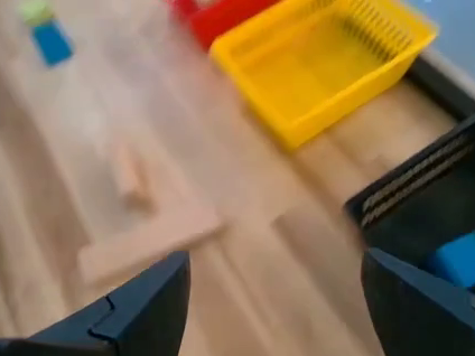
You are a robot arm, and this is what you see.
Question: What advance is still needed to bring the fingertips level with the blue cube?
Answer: Approx. 11.8 cm

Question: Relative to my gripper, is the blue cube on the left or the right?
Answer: Right

